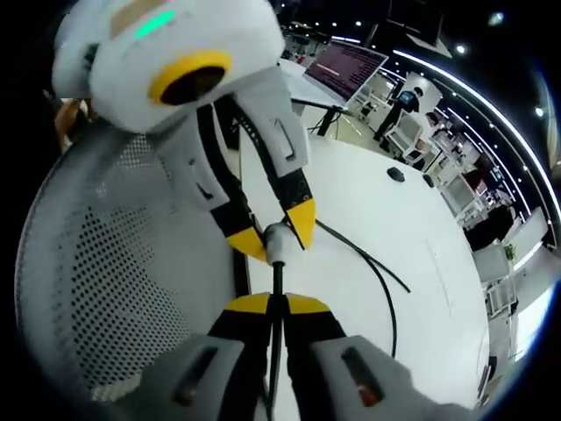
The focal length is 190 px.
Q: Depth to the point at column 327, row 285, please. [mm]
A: 287 mm, roughly.
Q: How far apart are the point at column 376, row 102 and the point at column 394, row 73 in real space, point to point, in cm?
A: I'd say 194.8 cm.
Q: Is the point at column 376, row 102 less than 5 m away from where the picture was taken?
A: yes
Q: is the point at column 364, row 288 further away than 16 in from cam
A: no
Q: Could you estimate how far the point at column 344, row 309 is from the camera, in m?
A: The point at column 344, row 309 sits about 0.267 m away.
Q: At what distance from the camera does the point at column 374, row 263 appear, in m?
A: 0.345 m from the camera.
